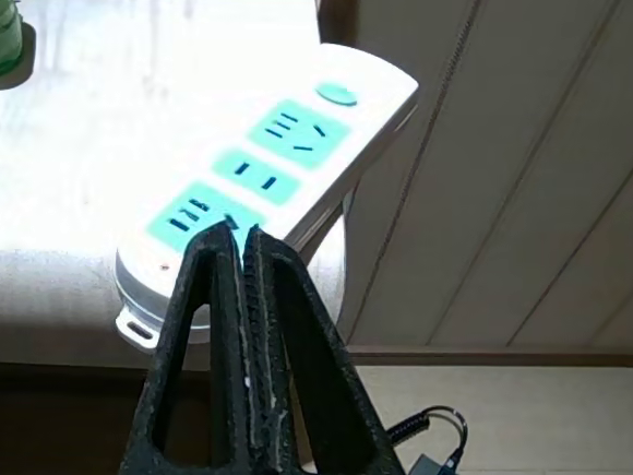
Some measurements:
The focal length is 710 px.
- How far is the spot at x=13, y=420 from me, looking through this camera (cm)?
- 94.8 centimeters.
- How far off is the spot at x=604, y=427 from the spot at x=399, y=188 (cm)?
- 55.0 centimeters.
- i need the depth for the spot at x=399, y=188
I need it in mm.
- 859 millimeters.
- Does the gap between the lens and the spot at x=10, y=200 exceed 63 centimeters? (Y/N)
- N.
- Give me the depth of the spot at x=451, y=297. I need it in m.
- 1.043 meters.
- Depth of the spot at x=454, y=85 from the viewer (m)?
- 0.753 meters.
